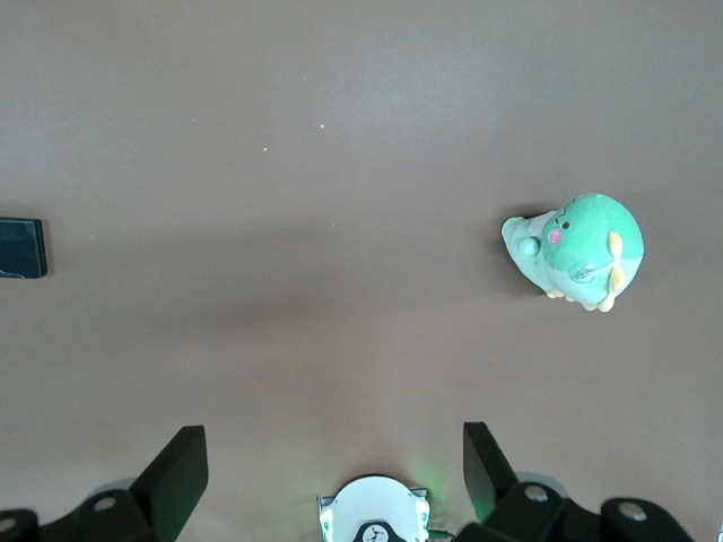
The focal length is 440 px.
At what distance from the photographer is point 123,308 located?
643 mm

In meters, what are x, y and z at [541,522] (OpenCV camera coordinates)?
(0.038, 0.054, 0.093)

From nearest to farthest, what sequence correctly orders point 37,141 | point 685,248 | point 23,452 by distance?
point 37,141, point 685,248, point 23,452

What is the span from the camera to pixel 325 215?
61.5cm

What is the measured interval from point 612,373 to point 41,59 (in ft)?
3.048

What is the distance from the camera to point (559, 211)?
1.658 feet

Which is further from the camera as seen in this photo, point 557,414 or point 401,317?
point 557,414

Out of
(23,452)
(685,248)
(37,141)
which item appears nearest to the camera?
(37,141)

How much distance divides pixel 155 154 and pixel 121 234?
4.93 inches

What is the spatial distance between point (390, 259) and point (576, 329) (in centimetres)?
31.3

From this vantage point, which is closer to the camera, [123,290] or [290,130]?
[290,130]

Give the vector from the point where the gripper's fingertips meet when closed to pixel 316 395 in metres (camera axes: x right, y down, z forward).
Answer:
(-0.064, 0.135, 0.528)

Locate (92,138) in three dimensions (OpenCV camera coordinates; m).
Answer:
(-0.363, -0.179, 0.577)

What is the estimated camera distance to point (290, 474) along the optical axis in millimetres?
731

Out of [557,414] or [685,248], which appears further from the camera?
[557,414]

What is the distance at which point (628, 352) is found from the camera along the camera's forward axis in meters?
0.688

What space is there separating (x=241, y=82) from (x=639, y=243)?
51.4cm

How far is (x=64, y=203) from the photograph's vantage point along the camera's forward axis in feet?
1.965

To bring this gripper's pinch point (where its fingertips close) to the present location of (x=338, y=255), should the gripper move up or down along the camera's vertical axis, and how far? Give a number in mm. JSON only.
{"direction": "up", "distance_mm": 84}

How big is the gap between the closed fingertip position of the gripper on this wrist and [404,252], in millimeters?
483

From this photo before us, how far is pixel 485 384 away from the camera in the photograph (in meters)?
0.695

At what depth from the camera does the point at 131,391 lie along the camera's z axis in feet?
2.232

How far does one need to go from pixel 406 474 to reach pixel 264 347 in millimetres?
327

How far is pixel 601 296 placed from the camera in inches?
19.11

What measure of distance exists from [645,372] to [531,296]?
24.1 cm

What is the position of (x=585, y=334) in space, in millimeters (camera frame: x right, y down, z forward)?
(345, 97, 677)

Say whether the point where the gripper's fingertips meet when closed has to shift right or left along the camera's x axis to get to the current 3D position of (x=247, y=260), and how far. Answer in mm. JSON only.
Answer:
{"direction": "left", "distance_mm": 156}
